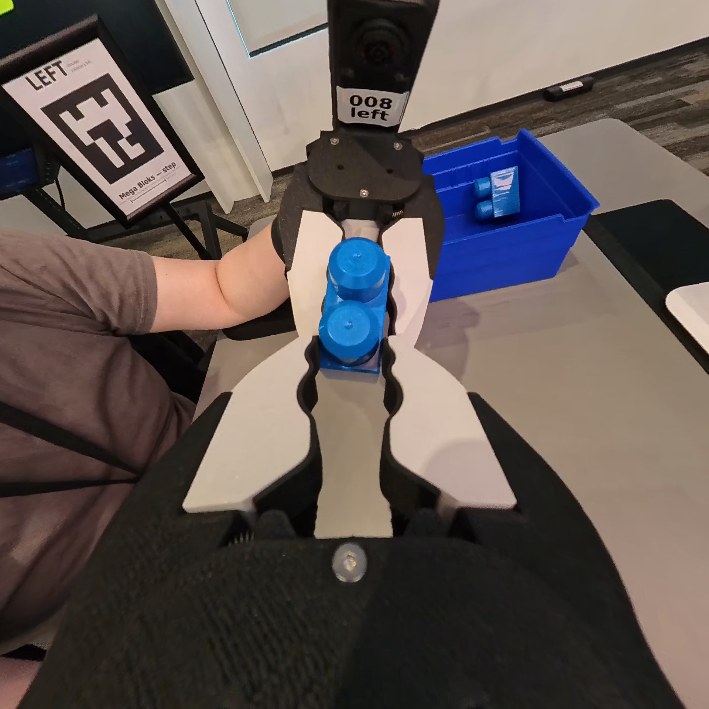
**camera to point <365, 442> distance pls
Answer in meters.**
0.330 meters.

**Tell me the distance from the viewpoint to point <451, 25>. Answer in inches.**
77.6 inches.

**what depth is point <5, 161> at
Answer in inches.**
47.4 inches.

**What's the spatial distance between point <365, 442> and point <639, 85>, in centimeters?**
321.6 centimeters.

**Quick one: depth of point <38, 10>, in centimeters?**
88.0 centimeters.

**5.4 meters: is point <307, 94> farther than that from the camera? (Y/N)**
N.

